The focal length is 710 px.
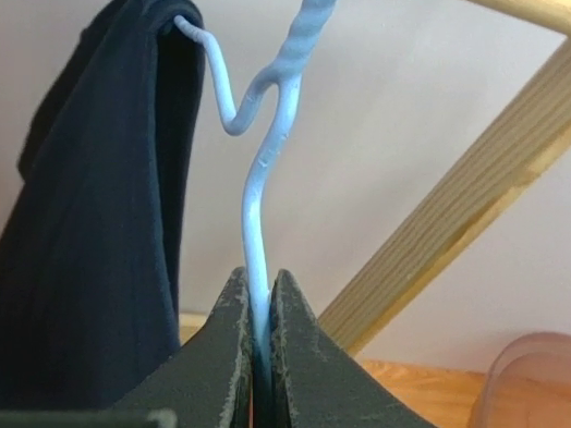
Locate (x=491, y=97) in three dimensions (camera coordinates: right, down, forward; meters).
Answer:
(0.173, -0.098, 0.596)

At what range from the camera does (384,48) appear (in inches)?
21.29

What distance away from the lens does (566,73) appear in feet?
1.328

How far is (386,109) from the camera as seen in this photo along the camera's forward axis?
1.932 ft

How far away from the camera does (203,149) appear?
592 mm

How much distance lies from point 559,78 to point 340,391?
0.370m

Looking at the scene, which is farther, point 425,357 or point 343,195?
point 425,357

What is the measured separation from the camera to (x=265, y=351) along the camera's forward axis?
0.343 ft

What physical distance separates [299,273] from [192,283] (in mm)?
112

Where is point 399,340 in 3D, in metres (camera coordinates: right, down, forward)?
(0.139, 0.155, 0.881)

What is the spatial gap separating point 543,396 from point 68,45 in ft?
2.622

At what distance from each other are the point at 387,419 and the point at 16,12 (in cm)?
49.7

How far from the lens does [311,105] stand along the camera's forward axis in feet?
1.878

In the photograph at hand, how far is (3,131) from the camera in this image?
54.7 centimetres

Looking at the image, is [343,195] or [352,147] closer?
[352,147]

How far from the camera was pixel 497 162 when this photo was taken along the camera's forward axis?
443 mm

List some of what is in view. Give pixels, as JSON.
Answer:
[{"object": "shirt", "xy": [93, 237]}, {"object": "light blue hanger", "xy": [281, 107]}]

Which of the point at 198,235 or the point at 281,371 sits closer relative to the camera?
the point at 281,371
